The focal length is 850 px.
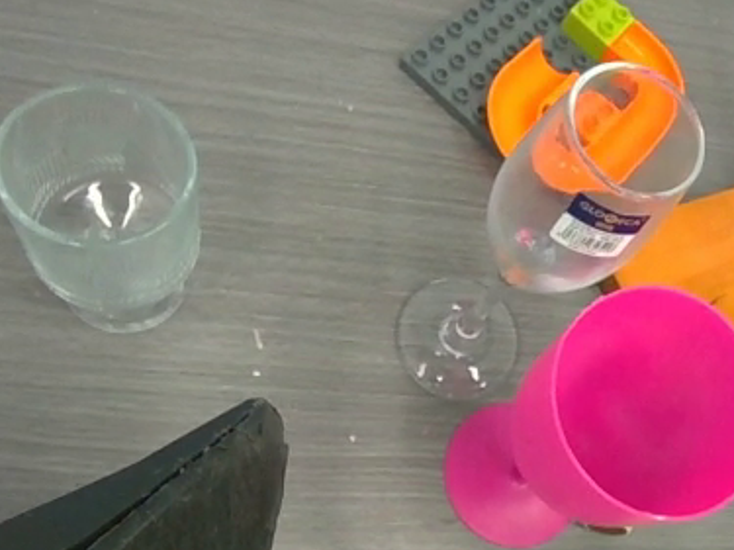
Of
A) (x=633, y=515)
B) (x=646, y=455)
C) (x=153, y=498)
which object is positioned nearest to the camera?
(x=153, y=498)

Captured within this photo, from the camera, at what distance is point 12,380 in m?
0.409

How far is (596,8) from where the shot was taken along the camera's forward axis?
51.3 cm

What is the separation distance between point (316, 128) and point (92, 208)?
0.446 feet

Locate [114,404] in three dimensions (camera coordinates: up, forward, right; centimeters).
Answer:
(-6.0, 41.1, -11.2)

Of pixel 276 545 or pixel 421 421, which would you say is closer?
pixel 276 545

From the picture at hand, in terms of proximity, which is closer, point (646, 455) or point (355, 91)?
point (646, 455)

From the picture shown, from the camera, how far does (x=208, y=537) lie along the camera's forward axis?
11.5 cm

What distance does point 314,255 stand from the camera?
0.455 meters

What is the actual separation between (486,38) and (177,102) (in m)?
0.181

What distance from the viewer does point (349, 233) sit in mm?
462

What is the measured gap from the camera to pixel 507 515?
409mm

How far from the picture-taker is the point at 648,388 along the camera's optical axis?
1.105 ft

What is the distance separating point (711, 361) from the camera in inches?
11.86

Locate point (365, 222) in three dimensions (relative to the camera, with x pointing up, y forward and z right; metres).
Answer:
(0.028, 0.466, 0.001)

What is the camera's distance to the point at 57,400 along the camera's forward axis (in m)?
0.409

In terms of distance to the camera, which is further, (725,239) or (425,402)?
(725,239)

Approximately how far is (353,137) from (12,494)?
0.241 m

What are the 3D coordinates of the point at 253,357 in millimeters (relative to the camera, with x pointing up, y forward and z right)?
(-41, 429, -53)

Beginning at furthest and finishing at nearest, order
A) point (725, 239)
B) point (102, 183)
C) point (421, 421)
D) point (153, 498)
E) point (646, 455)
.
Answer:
point (725, 239)
point (421, 421)
point (102, 183)
point (646, 455)
point (153, 498)

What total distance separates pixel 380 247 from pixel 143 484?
35.7 cm

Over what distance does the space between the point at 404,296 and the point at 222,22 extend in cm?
18.4

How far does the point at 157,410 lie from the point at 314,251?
0.362 feet
